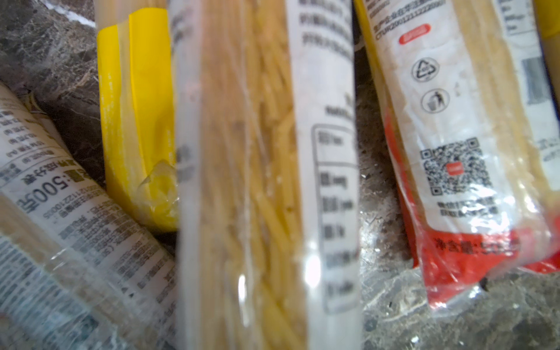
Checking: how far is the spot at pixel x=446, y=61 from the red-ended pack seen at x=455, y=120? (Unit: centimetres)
around 3 cm
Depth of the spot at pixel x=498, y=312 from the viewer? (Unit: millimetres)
around 143 mm
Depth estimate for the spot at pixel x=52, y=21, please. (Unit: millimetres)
around 149 mm
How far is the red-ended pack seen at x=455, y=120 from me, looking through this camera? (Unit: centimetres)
around 9 cm
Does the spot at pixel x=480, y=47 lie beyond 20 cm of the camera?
no
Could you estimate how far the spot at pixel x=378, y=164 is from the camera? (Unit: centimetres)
around 14 cm
